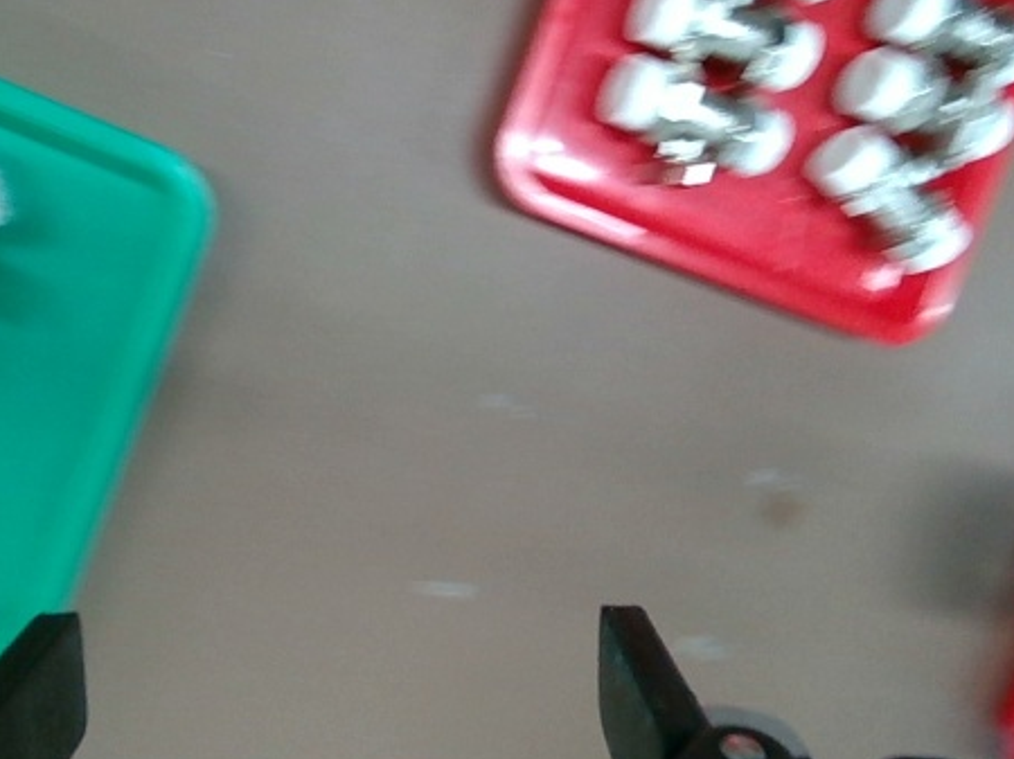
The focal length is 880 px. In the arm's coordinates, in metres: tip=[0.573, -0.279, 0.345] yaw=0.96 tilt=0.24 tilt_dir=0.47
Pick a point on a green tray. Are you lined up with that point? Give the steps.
Green tray: at (12, 487)
Where the gripper would land: (251, 287)
Offset right in the image ≈ -0.138 m
Offset up in the image ≈ -0.103 m
Image right, in the arm's axes = (cos(yaw), sin(yaw)) = (cos(0.96), sin(0.96)) = (0.574, 0.819)
Image up, in the arm's axes = (-sin(yaw), cos(yaw)) = (-0.819, 0.574)
Move = offset right · image right + offset up · image up = -0.138 · (0.574, 0.819) + (-0.103) · (-0.819, 0.574) = (0.005, -0.172) m
New position = tip + move = (0.573, -0.279) + (0.005, -0.172) = (0.578, -0.451) m
Distance to move = √(0.005² + (-0.172)²) = 0.172 m
Lined up (within 0.02 m)? 0.172 ≥ 0.02, so no
